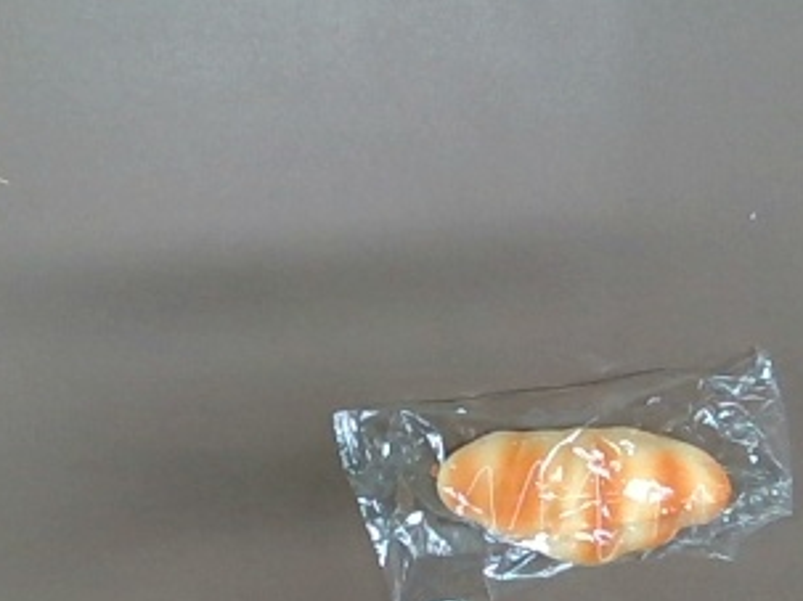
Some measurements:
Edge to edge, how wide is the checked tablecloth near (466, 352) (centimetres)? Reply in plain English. I can't see the checked tablecloth here.
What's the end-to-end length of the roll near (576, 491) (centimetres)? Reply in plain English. Looks like 13.0 centimetres.
